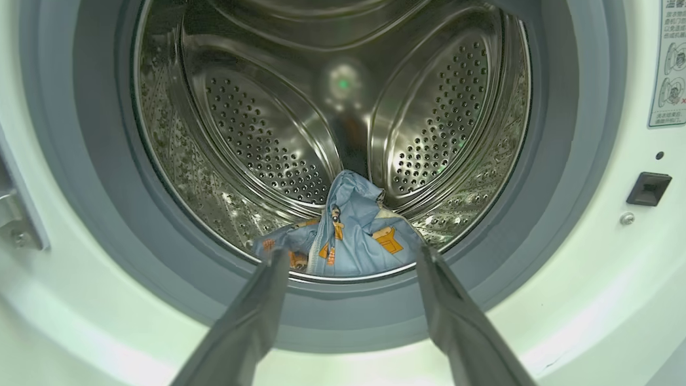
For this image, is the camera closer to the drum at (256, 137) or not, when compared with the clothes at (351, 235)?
no
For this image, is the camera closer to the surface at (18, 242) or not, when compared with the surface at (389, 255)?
yes
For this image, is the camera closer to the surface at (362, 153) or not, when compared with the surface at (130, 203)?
no
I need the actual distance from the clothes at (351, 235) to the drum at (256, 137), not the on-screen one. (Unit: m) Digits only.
0.225
